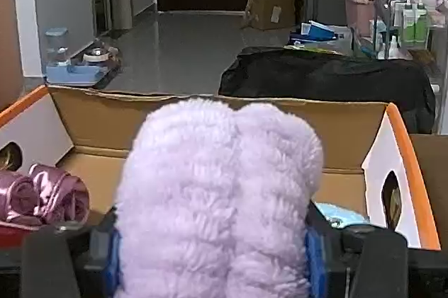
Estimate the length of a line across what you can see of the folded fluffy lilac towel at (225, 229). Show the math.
True span ≈ 4.0 cm
Endpoints: (116, 228), (306, 230)
Span in the image = sqrt((306 - 116)^2 + (230 - 228)^2) = 190 px
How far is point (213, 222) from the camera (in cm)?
10.2
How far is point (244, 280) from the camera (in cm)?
9.8
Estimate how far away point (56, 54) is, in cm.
295.5
